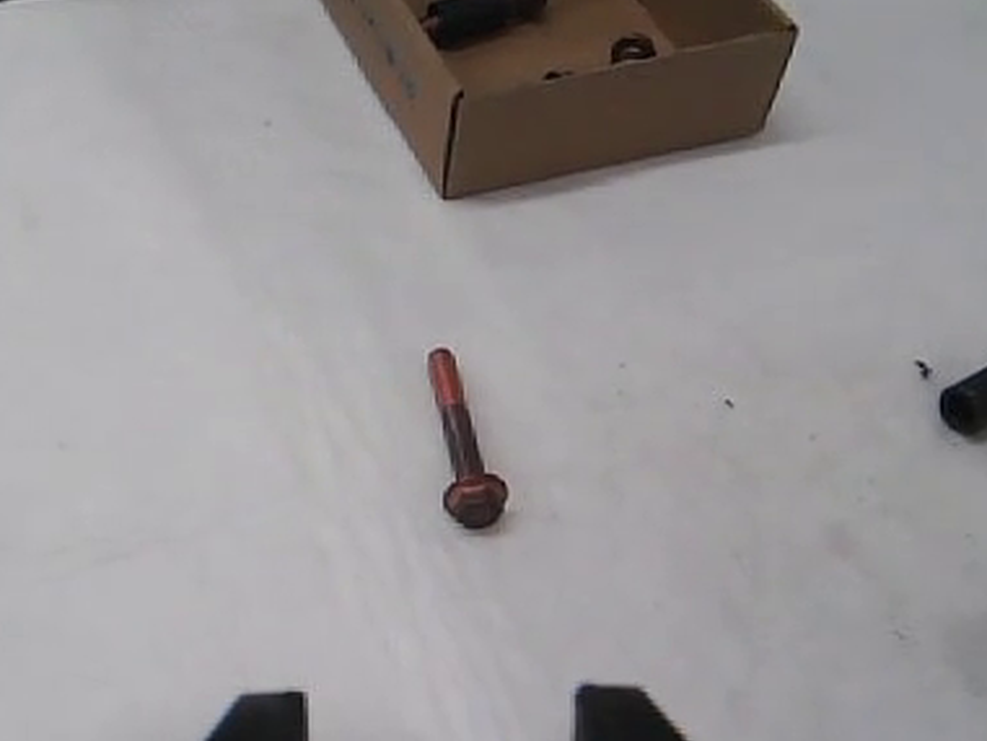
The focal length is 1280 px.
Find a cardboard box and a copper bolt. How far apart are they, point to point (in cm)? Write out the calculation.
Cardboard box: pixel (617, 125), depth ≈ 49.8 cm
Copper bolt: pixel (462, 433), depth ≈ 40.7 cm
Difference in the image plane ≈ 13.6 cm
Depth difference = 49.8 - 40.7 = 9.1 cm
Straight-line distance = sqrt(difference in the image plane^2 + depth difference^2) = sqrt(13.6^2 + 9.1^2) = 16.4 cm
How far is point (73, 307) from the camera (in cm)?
43.9
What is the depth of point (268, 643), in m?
0.361
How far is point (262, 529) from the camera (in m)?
0.386
